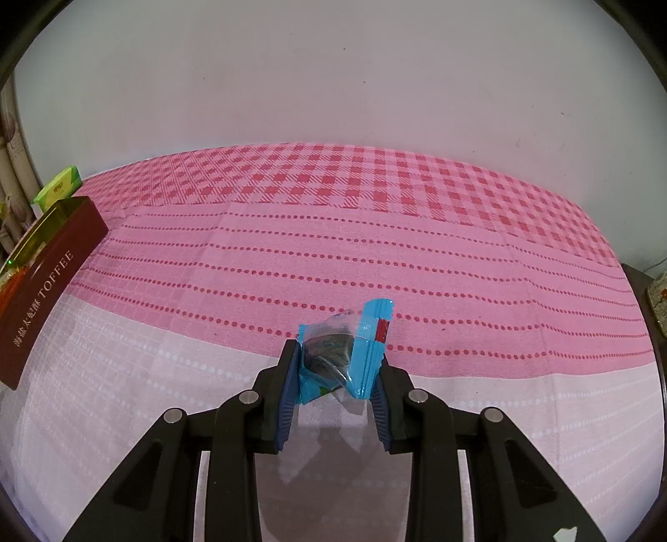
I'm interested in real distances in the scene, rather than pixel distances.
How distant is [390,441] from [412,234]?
0.15 metres

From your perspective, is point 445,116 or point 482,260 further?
point 445,116

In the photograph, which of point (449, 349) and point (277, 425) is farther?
point (449, 349)

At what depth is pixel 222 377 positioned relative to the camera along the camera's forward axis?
11.7 centimetres

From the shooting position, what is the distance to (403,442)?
2.53 inches

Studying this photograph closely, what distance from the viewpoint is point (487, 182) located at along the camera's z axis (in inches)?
9.77

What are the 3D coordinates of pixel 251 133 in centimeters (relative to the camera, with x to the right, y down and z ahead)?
(-11.6, -20.8, 30.2)

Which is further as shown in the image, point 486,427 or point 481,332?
point 481,332

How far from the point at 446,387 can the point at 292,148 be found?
1.005 feet

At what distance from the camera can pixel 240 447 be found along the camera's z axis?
55 mm

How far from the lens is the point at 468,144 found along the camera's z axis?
25.8cm

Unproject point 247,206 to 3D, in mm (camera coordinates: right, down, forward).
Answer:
(-76, -67, 211)

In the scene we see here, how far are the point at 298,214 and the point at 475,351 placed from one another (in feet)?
0.53

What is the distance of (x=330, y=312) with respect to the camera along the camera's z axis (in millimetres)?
143

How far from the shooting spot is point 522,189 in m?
0.25

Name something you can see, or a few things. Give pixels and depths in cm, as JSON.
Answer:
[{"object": "plain pale wall", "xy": [333, 84], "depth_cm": 23.9}, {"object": "blue packet", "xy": [342, 355], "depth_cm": 10.0}, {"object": "pink-clothed tabletop", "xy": [375, 249], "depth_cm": 17.3}, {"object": "pink cloth", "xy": [417, 258], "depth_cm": 16.9}]

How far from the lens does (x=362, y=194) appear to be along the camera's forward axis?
219 mm

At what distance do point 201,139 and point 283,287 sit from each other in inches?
12.80
